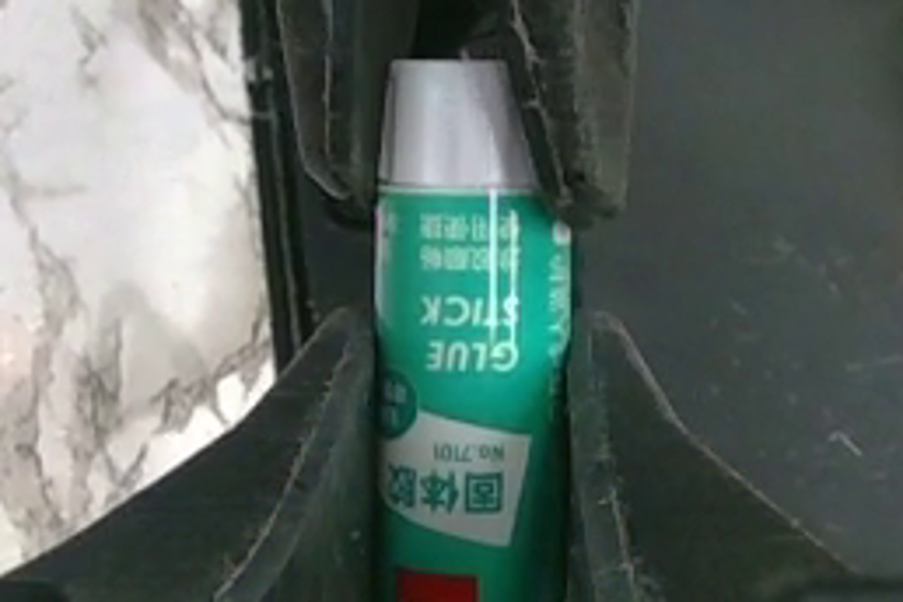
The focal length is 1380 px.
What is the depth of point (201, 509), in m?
0.09
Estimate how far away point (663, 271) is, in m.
0.60
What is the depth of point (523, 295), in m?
0.13
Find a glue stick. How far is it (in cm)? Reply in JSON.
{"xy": [470, 274], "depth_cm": 12.9}
